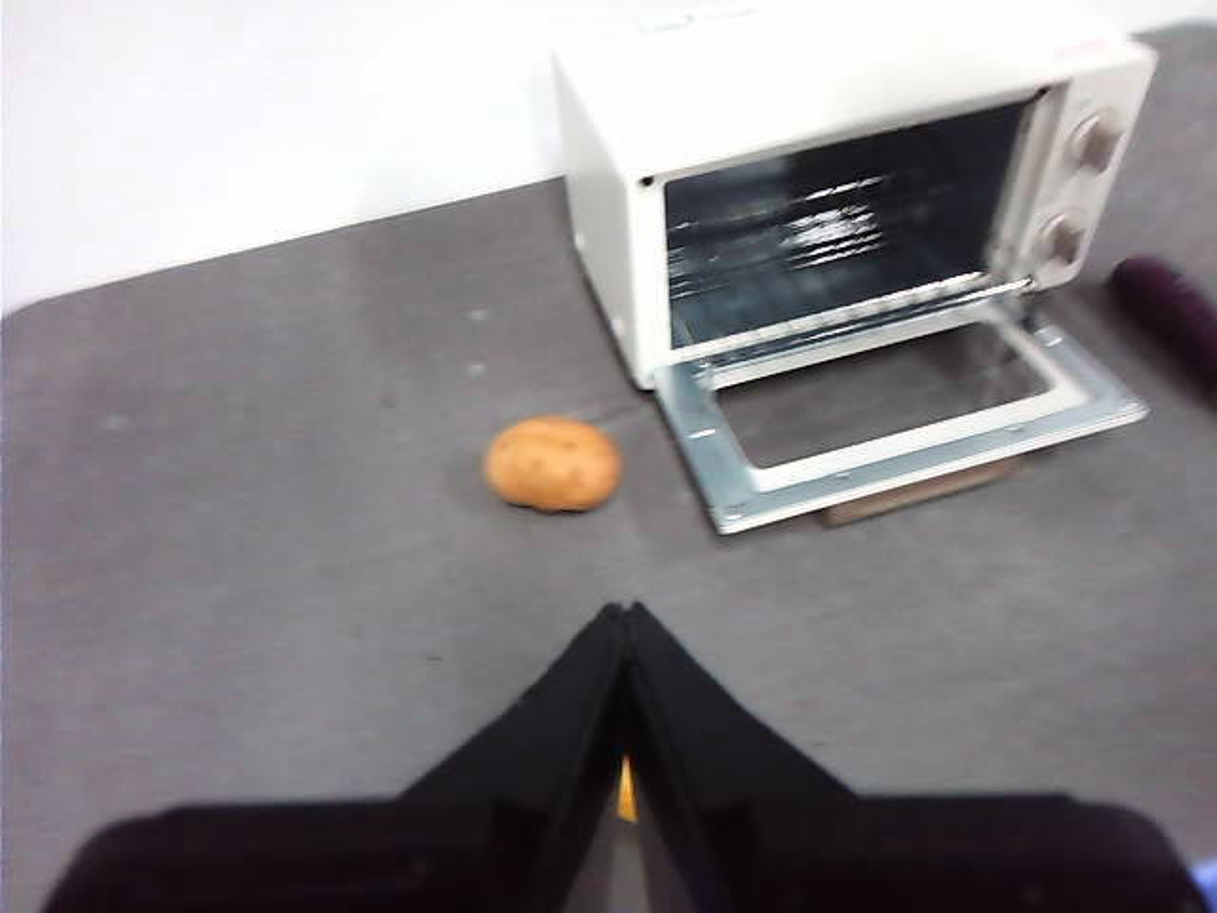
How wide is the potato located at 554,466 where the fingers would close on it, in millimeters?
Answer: I'd say 63 millimeters.
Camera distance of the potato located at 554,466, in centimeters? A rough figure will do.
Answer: Somewhere near 57 centimeters.
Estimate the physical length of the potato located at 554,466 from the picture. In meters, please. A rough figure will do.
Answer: It comes to about 0.10 meters.
